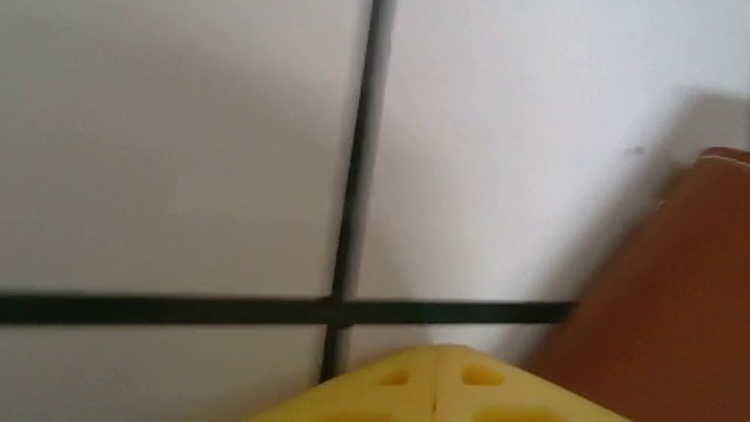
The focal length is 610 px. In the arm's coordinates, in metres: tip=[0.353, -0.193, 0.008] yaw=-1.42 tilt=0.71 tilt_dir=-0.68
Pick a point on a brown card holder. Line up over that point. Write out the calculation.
Brown card holder: pixel (749, 327)
Going straight down, the gripper lands at: (430, 374)
Gap right in the image ≈ 0.045 m
Gap up in the image ≈ 0.006 m
Image right, in the arm's axes = (cos(yaw), sin(yaw)) = (cos(-1.42), sin(-1.42)) = (0.150, -0.989)
Image up, in the arm's axes = (-sin(yaw), cos(yaw)) = (0.989, 0.150)
Move = gap right * image right + gap up * image up = 0.045 * (0.150, -0.989) + 0.006 * (0.989, 0.150) = (0.013, -0.044) m
Target = tip + move = (0.353, -0.193) + (0.013, -0.044) = (0.366, -0.237) m
Length of the move = sqrt(0.013^2 + (-0.044)^2) = 0.046 m
Lined up to begin with (within 0.02 m)? 0.046 >= 0.02, so no
